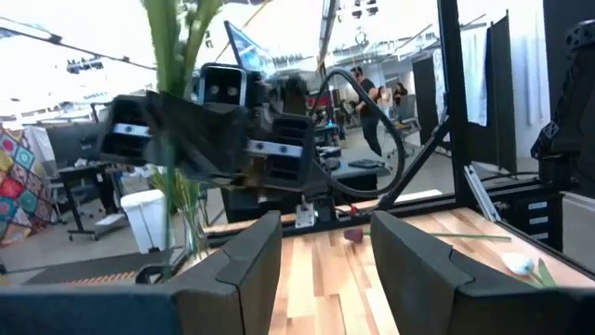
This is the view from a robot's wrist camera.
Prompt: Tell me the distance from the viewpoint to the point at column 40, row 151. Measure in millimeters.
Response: It's about 4818 millimeters away.

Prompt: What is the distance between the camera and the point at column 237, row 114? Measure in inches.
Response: About 9.5 inches from the camera.

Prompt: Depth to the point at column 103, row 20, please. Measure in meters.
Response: Close to 3.304 meters.

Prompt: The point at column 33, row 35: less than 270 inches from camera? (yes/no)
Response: yes

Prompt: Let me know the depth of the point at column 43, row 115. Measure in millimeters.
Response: Roughly 4275 millimeters from the viewpoint.

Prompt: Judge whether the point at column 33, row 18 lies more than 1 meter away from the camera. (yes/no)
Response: yes

